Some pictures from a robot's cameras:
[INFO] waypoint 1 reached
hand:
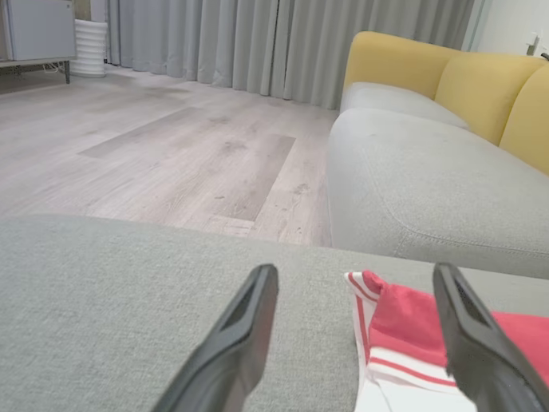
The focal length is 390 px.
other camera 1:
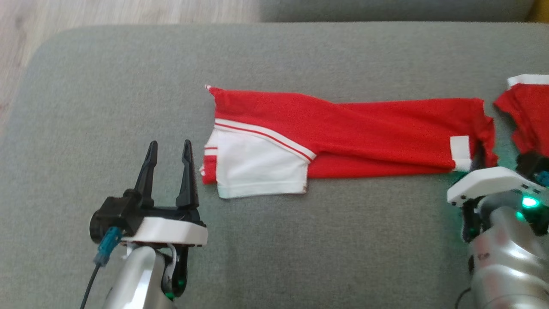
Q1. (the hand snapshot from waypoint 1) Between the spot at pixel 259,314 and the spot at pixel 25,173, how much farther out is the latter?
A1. 4.2 feet

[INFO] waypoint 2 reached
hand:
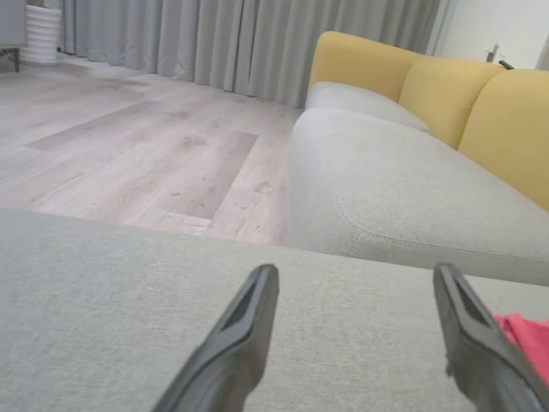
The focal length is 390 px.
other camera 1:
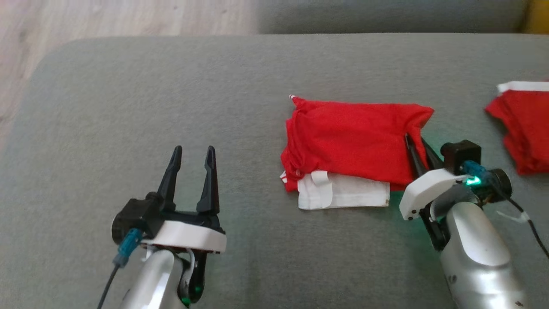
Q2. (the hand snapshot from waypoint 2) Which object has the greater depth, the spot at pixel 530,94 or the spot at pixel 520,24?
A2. the spot at pixel 520,24

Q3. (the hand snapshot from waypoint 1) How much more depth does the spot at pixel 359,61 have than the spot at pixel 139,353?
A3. 8.1 feet

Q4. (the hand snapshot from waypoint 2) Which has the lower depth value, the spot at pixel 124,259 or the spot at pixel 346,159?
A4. the spot at pixel 124,259

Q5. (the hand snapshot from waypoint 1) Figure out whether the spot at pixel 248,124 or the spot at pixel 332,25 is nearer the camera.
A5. the spot at pixel 248,124

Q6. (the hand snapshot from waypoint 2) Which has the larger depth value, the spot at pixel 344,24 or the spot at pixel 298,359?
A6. the spot at pixel 344,24

